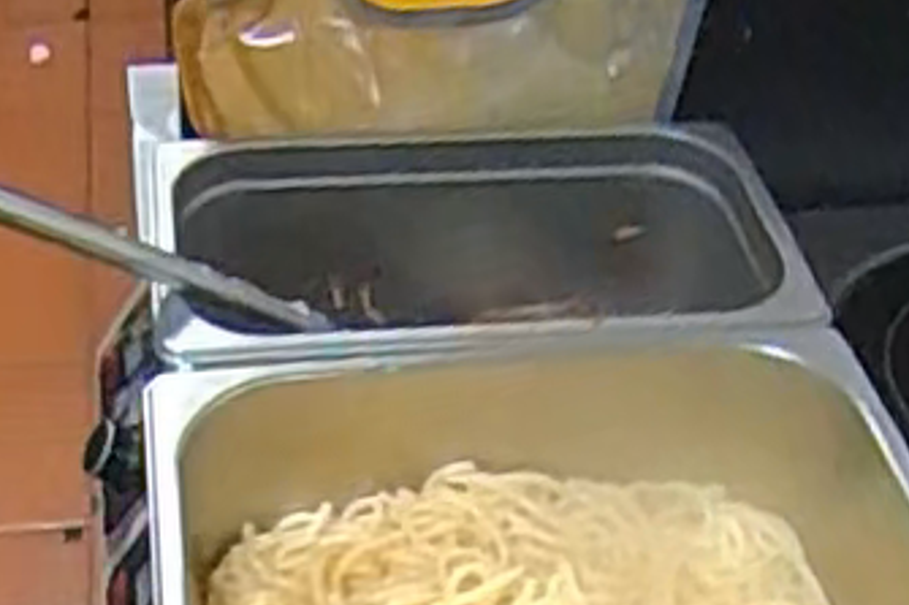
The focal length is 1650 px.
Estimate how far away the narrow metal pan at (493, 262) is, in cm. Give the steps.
Edges: (156, 305), (807, 266)
True size ~ 34.2 cm
Apparent size = sqrt((807 - 156)**2 + (305 - 266)**2) = 652 px
Depth = focal length * true size / apparent size = 1650 * 34.2 / 652 = 86.5 cm
